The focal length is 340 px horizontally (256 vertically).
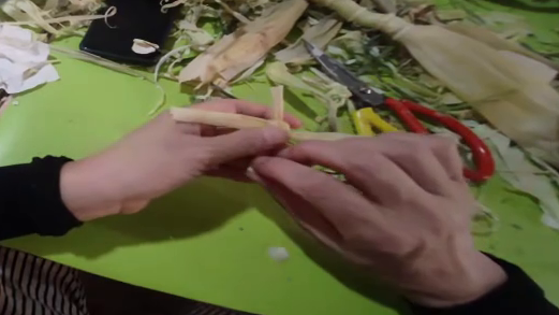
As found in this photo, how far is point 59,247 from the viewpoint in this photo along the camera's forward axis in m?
0.208

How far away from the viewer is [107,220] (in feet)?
0.743

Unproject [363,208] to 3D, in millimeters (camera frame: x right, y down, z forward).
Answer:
(33, 30, 203)

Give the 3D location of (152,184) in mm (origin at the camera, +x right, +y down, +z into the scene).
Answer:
(-61, 21, 179)

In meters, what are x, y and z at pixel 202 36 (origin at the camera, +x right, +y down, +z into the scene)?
(-0.064, -0.158, 0.336)

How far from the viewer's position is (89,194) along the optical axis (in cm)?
16.5

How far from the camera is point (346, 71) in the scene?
1.277 feet

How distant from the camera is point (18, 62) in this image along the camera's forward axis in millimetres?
229

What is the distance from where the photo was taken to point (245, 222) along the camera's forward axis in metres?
0.285

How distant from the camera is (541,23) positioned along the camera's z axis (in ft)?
1.915

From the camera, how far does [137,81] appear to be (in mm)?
287

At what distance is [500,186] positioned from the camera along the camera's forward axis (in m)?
0.417
